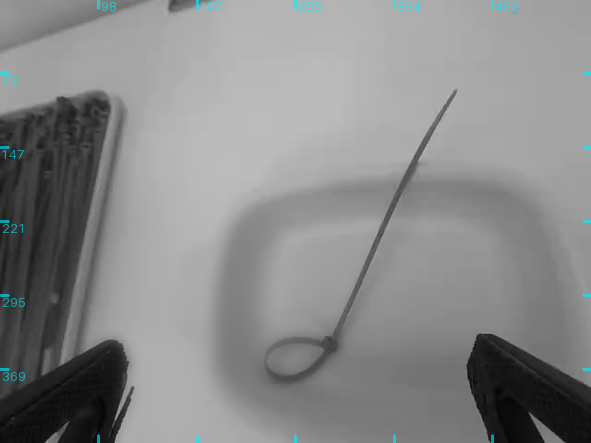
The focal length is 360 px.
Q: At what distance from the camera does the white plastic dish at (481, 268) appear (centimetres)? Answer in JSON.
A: {"answer_cm": 20.9}
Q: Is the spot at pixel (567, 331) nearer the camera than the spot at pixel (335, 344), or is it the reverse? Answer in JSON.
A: {"answer": "spot at pixel (567, 331)"}
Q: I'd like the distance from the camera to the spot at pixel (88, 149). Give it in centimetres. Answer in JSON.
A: {"answer_cm": 33.5}
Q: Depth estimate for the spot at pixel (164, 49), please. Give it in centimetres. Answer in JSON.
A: {"answer_cm": 36.5}
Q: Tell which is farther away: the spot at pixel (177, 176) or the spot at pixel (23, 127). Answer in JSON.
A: {"answer": "spot at pixel (23, 127)"}
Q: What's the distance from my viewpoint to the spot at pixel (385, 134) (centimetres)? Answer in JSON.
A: {"answer_cm": 25.8}
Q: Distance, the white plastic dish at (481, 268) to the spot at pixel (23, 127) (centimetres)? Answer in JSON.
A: {"answer_cm": 45.4}
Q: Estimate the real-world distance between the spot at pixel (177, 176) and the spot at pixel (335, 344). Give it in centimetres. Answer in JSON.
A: {"answer_cm": 19.1}
